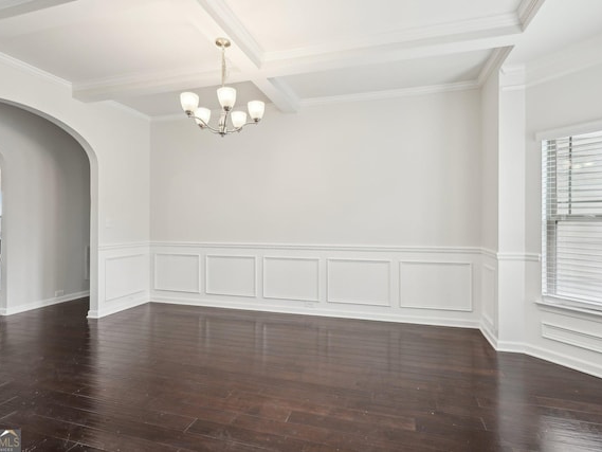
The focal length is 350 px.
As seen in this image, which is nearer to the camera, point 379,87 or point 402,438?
point 402,438

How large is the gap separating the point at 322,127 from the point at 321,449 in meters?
3.78

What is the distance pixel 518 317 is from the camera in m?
3.49

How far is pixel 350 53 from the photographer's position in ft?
10.8

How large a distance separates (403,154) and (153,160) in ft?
12.4

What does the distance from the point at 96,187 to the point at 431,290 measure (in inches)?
178

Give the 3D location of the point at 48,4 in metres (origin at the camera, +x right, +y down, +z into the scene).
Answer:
(-1.80, -1.57, 2.45)

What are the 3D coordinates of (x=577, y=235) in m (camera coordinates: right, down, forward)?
(2.44, 0.08, 3.18)

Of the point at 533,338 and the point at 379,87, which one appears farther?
the point at 379,87

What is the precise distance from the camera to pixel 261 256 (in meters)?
5.02

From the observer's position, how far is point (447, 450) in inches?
77.9

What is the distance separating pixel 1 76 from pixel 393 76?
414 cm

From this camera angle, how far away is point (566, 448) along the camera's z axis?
2.04 metres

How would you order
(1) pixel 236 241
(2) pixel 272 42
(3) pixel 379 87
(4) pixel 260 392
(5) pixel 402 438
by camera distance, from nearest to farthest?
1. (5) pixel 402 438
2. (4) pixel 260 392
3. (2) pixel 272 42
4. (3) pixel 379 87
5. (1) pixel 236 241

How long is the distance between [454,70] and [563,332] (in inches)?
111

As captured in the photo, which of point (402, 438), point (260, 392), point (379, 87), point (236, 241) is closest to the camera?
point (402, 438)

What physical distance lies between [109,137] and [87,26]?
2042 mm

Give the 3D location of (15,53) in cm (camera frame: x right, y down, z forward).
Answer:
(-288, -174, 346)

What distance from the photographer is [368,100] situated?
4532 mm

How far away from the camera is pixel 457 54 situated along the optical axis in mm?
3504

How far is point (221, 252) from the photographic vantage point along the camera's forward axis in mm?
5205

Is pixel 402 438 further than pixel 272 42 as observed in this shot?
No

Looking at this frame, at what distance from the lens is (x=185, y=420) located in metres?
2.22
